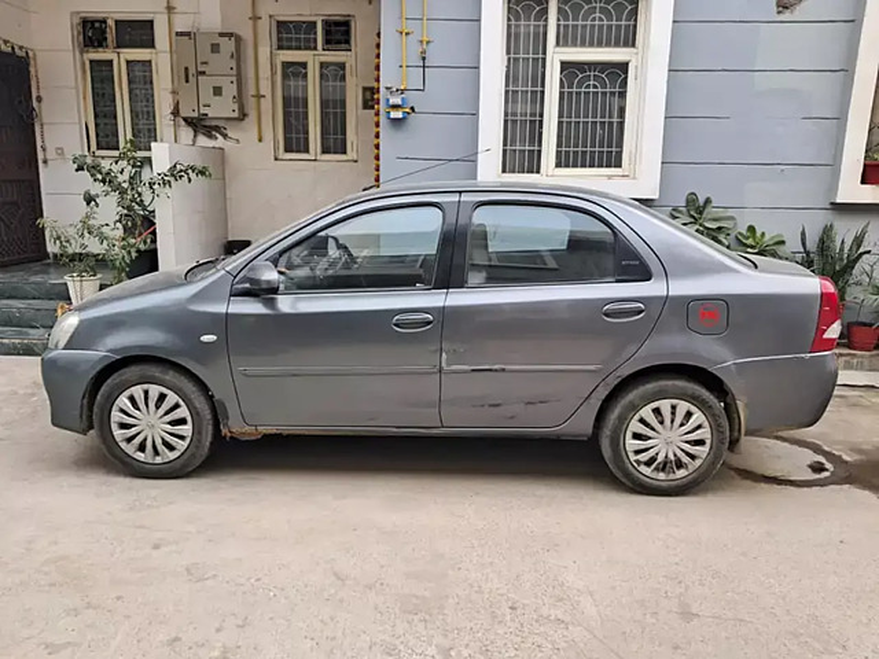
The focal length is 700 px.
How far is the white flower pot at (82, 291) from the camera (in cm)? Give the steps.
Edge pixels: (65, 281), (100, 281)
Actual size ~ 32.3 cm
Size in the image = 100 - 65 = 35 px
Depth = focal length * actual size / size in the image = 700 * 32.3 / 35 = 646.0 cm
